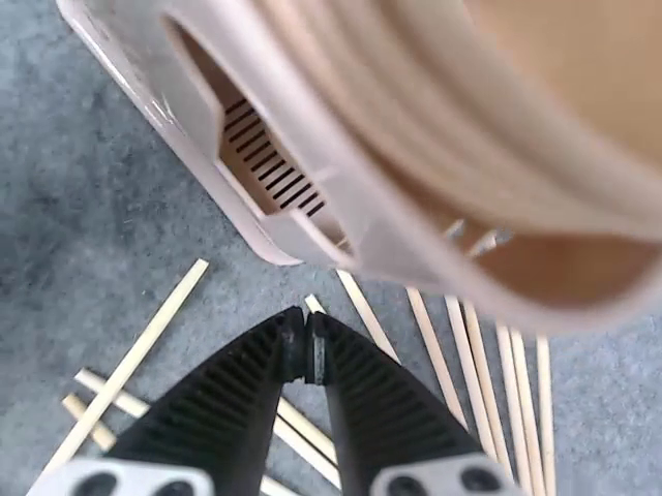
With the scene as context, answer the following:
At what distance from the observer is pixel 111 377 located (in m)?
0.189

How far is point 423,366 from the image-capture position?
0.230 meters

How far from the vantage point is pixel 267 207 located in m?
0.208

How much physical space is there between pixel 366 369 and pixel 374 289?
116 millimetres

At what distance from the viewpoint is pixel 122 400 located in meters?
0.191

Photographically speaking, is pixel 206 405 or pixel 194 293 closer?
pixel 206 405

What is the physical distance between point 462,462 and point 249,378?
4.7 centimetres

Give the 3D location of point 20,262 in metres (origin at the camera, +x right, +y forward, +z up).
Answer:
(-0.118, 0.183, -0.007)

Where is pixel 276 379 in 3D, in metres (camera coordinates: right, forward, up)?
(-0.012, 0.112, -0.032)

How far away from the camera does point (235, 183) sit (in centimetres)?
20.5

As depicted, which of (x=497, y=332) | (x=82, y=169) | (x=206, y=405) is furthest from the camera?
(x=497, y=332)

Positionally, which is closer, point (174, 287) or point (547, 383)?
point (174, 287)

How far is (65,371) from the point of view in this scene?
0.186 meters

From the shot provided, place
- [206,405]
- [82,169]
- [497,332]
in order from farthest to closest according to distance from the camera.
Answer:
[497,332], [82,169], [206,405]

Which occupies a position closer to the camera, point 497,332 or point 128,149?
point 128,149

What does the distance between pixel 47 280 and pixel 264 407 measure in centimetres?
13.0

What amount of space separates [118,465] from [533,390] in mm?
227

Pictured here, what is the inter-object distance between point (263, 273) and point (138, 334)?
0.057m

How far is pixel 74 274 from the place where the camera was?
0.188 metres

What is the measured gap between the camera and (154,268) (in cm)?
19.6

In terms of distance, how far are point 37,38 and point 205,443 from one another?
182 millimetres

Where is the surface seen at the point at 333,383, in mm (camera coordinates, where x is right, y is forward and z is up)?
(1, 107, -32)

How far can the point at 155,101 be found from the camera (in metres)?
0.197
